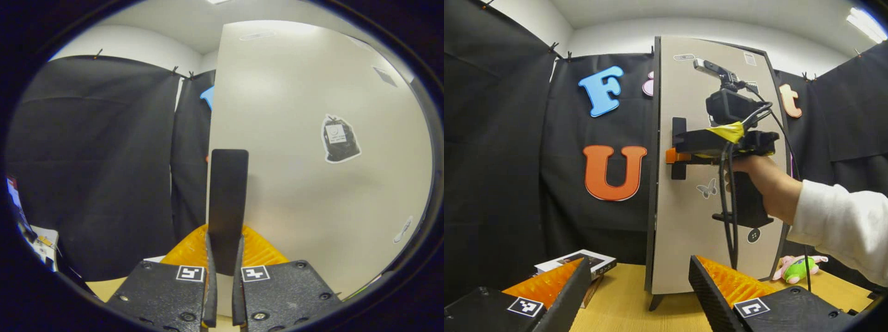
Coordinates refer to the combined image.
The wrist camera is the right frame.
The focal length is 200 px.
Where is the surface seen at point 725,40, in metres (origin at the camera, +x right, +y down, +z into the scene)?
(0.497, -1.108, 1.226)

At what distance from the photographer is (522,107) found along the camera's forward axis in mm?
735

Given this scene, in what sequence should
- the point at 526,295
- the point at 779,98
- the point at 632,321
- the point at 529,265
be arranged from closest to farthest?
the point at 526,295
the point at 632,321
the point at 779,98
the point at 529,265

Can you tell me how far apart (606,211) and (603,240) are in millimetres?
164

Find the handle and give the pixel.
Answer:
[678, 132]

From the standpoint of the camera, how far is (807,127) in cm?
96.3

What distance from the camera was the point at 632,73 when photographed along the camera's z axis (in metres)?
0.98

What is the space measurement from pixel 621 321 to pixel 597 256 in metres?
0.30

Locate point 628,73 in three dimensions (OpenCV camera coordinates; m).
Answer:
(-0.197, -0.583, 0.977)

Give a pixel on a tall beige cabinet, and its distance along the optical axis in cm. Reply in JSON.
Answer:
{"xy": [713, 200], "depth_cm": 45.6}

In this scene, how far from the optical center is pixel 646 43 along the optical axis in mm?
1238

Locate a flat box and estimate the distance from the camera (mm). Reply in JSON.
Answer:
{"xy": [600, 263], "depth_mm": 561}

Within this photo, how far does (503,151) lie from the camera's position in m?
0.64

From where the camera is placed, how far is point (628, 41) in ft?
4.07

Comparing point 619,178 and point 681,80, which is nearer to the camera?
point 681,80

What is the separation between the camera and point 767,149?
10.49 inches

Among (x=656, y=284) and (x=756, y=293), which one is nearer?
(x=756, y=293)

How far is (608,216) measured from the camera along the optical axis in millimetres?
844

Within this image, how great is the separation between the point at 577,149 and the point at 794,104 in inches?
49.06

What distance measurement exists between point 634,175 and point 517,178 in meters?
0.54
